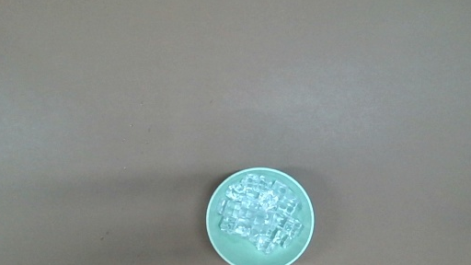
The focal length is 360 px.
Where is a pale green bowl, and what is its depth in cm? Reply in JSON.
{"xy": [237, 251], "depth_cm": 47.0}
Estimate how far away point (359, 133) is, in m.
0.48
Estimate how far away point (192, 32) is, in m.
0.48
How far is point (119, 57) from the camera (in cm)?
48.3
